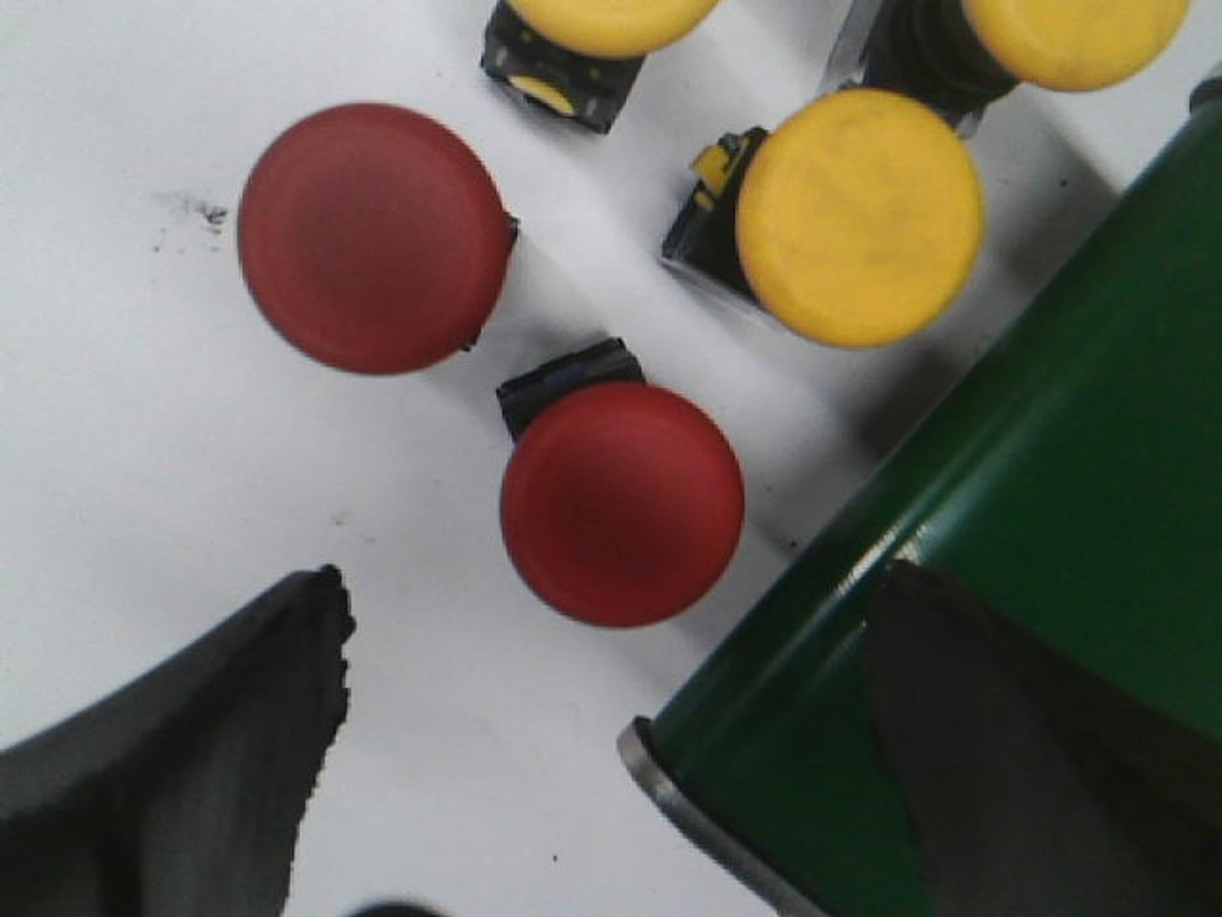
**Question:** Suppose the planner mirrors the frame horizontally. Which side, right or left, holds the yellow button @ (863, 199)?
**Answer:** Left.

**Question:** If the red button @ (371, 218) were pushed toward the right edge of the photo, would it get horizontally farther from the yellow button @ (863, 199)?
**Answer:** No.

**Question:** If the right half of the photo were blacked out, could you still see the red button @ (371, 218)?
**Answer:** Yes.

